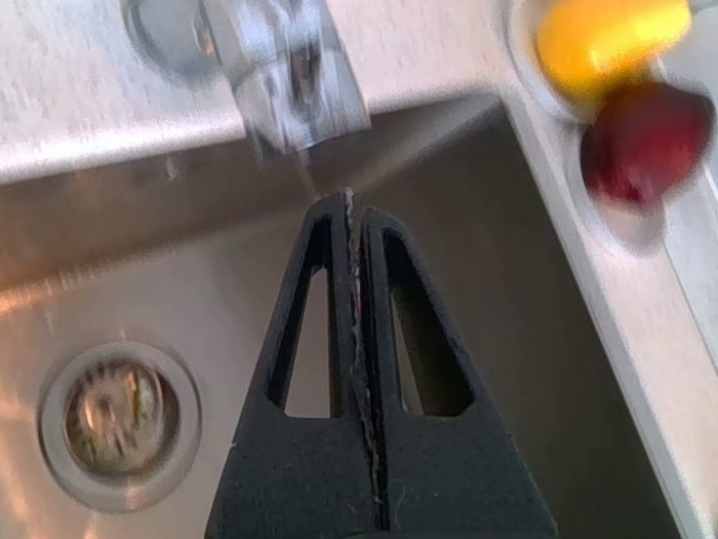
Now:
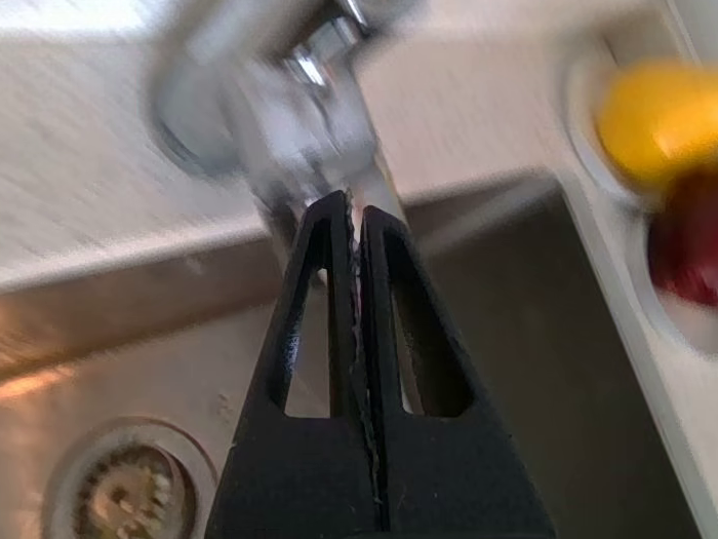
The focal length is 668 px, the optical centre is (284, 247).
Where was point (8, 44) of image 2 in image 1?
out of view
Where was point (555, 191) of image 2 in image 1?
[498, 105]
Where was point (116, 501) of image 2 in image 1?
[103, 412]
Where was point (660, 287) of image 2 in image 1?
[592, 190]
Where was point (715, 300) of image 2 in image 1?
[640, 199]
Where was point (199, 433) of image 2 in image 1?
[180, 351]
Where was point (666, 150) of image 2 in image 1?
[596, 65]
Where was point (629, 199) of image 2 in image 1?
[564, 111]
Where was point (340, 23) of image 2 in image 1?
out of view
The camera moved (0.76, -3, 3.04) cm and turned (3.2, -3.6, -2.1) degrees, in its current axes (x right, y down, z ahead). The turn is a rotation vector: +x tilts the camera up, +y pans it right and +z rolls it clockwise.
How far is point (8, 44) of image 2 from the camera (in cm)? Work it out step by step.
Same point in image 1: out of view, so can't triangulate
Estimated depth ≈ 24.5 cm
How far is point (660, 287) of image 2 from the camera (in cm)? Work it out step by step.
Same point in image 1: (592, 190)
Lens distortion: small
Without the rotation = (592, 190) rotated by (-3.2, 3.6, 2.1) degrees = (645, 239)
Disparity in y = 239 − 287 = -48 px
Pixels from centre = 239 − 247 = -8 px
Depth = (focal length × move down − pixels from centre × move ahead) ÷ disparity = (668 × (-3) − (-8) × 3.04) ÷ (-48) = (-2004 − (-24.32)) ÷ (-48) = -1979.68 ÷ (-48) = 41.2 cm
